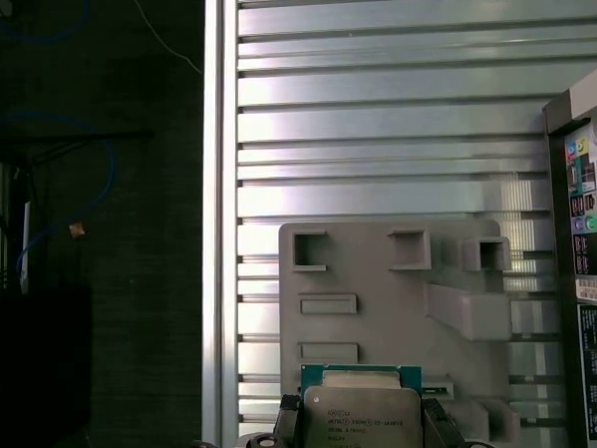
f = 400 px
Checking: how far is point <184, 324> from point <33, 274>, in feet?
1.9

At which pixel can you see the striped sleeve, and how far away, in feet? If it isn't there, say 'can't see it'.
can't see it

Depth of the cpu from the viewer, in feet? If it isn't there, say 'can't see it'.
0.5

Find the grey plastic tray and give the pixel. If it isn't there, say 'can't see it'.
<397, 309>

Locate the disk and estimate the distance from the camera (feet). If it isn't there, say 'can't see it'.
can't see it

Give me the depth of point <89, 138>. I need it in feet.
4.6

